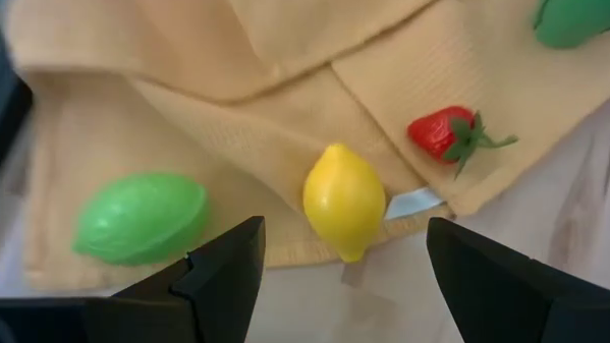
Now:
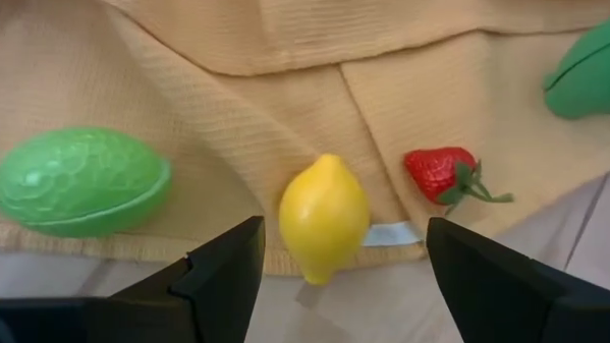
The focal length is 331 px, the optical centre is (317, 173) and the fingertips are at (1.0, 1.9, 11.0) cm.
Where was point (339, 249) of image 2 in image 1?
[365, 228]
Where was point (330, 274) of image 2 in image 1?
[363, 251]
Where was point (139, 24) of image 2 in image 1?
[152, 81]
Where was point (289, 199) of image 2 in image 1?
[309, 194]
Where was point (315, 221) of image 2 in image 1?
[336, 208]
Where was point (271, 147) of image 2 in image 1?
[283, 152]
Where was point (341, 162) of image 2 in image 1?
[345, 148]
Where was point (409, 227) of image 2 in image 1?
[429, 192]
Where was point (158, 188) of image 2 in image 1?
[200, 208]
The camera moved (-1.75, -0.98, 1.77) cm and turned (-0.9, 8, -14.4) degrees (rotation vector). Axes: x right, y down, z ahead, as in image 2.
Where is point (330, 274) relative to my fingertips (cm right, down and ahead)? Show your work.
Same point in image 1: (363, 251)
Lens distortion: small
Corrected for the turn = (363, 251) rotated by (0.9, -8, 14.4) degrees = (297, 248)
Parallax in x = 297 - 330 = -33 px
Pixels from centre = 297 - 317 = -20 px
Depth = (focal length * move right - pixels from centre * move ahead) / parallax = (331 * (-1.75) - (-20) * 1.77) / (-33) = (-579.25 - (-35.4)) / (-33) = -543.85 / (-33) = 16.5 cm
Right of the camera = (x - centre x) * depth / focal length = (330 - 317) * 16.5 / 331 = 0.6 cm
Down from the camera = (y - centre y) * depth / focal length = (274 - 173) * 16.5 / 331 = 5.0 cm
From the fingertips = (right, down, depth) - fingertips = (0.6, 5.0, 16.5) - (1.0, 1.9, 11.0) = (-0.4, 3.1, 5.5) cm
Would closing now pinch that exact spot? no
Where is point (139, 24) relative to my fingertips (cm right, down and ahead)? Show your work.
Same point in image 1: (152, 81)
Lens distortion: small, but there's too little parallax to triangulate reliably
Depth: about 14.1 cm
Right of the camera = (x - centre x) * depth / focal length = (139 - 317) * 14.1 / 331 = -7.6 cm
Down from the camera = (y - centre y) * depth / focal length = (24 - 173) * 14.1 / 331 = -6.3 cm
From the fingertips = (right, down, depth) - fingertips = (-7.6, -6.3, 14.1) - (1.0, 1.9, 11.0) = (-8.6, -8.2, 3.1) cm
Would closing now pinch that exact spot? no
